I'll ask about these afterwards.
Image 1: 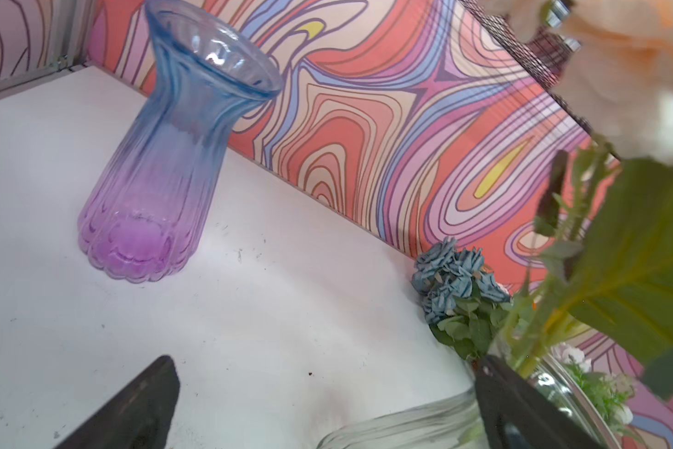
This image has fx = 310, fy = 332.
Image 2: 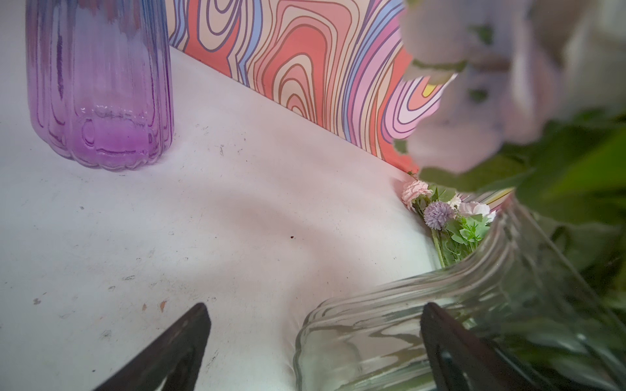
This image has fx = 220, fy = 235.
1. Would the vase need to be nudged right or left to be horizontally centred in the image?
right
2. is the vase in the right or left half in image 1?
left
